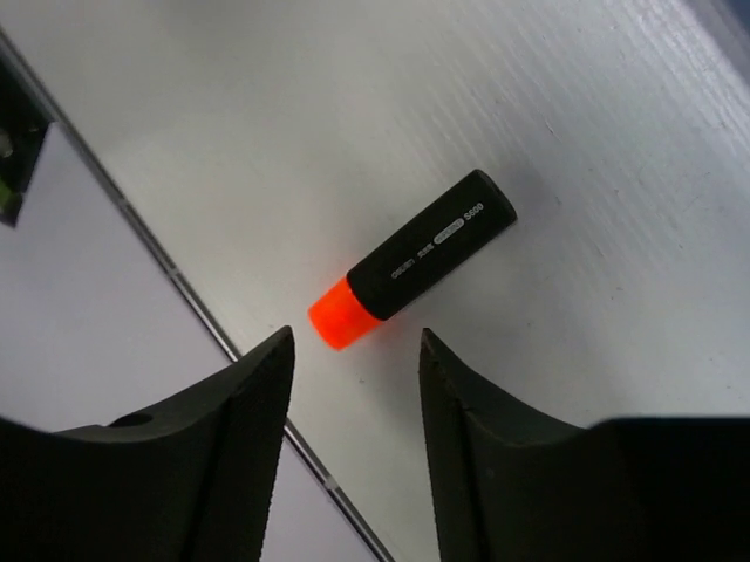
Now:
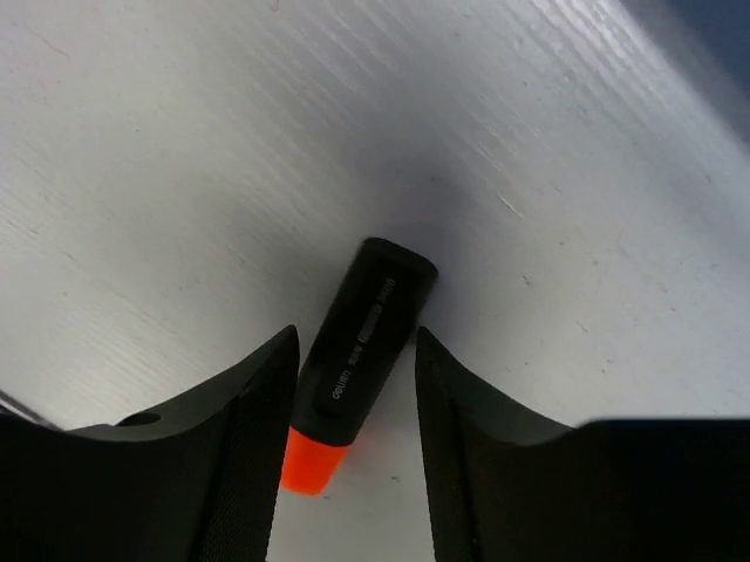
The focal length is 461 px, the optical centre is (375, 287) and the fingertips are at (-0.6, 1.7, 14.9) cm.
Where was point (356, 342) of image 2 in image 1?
[431, 241]
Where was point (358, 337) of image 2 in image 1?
[433, 238]
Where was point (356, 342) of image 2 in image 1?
[431, 241]
